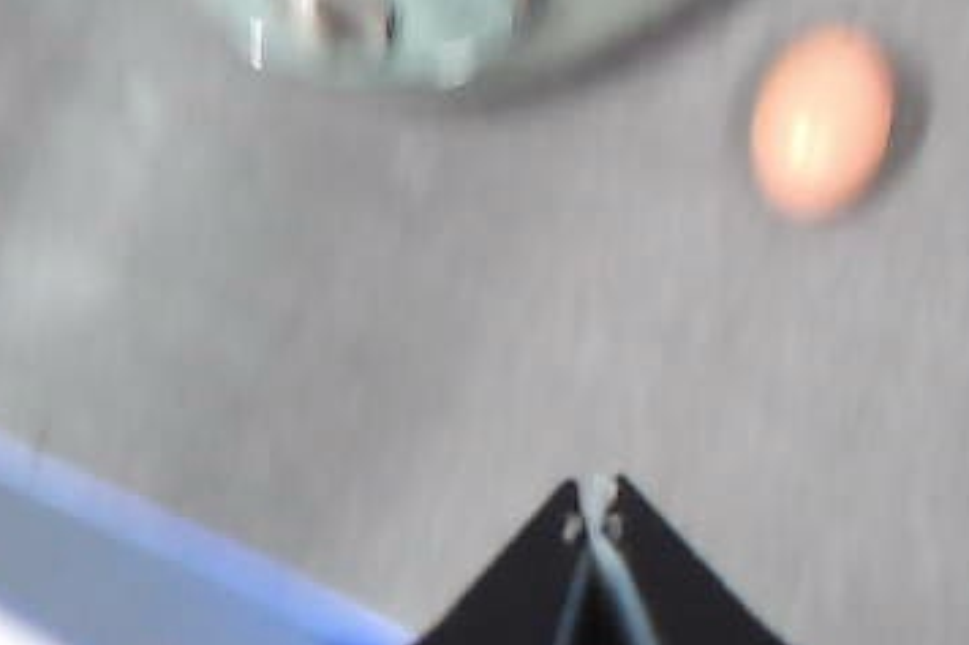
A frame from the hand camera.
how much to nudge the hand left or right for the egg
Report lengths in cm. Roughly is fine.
right by 7

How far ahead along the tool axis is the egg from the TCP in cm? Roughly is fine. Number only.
25

